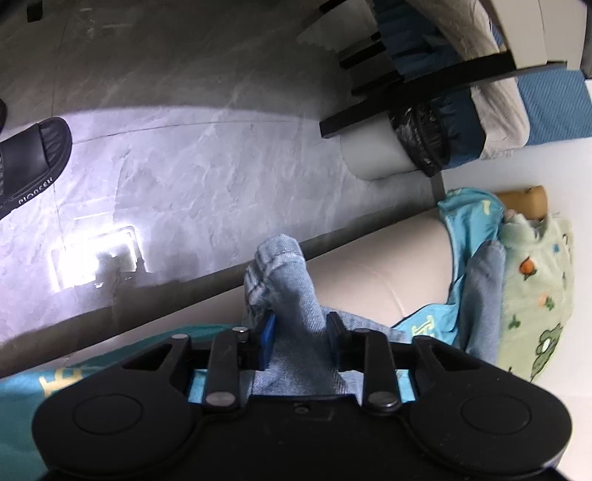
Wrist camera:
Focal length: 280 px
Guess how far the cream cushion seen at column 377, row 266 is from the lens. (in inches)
11.3 in
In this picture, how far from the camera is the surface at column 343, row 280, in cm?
26.0 cm
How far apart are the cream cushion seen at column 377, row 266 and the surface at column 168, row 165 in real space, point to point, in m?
0.413 m
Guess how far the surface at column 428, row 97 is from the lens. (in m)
0.476 m
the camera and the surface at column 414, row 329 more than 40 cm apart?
no
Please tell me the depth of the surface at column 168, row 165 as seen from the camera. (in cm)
45.5 cm
